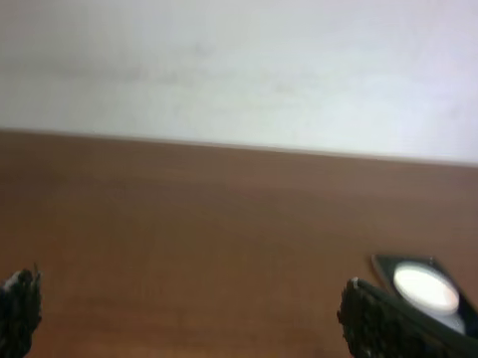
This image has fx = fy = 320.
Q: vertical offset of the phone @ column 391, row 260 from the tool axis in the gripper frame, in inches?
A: It's 6.8 inches down in the gripper's frame.
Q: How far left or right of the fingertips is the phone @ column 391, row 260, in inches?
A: Best guess: 8.8 inches right.
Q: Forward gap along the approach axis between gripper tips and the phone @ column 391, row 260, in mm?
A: The phone @ column 391, row 260: 221 millimeters.
